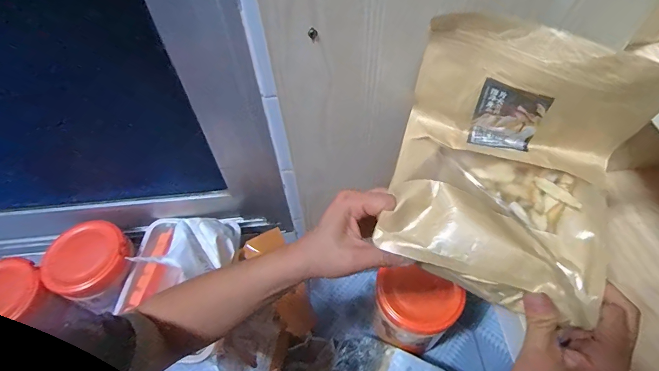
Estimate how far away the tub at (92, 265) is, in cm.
63.2
